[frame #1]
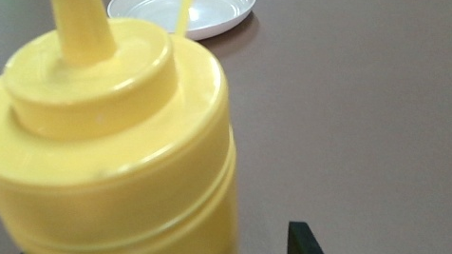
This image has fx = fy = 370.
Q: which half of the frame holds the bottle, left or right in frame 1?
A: Left
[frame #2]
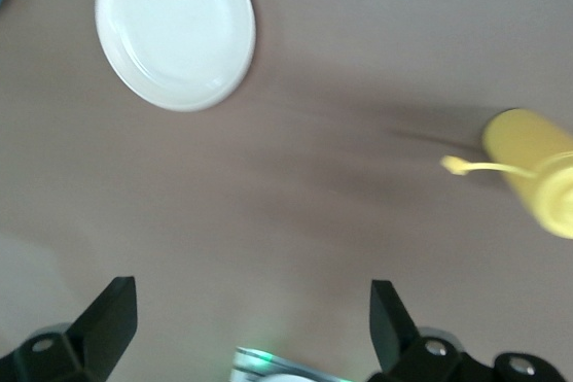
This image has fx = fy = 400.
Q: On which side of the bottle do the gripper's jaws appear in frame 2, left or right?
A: Left
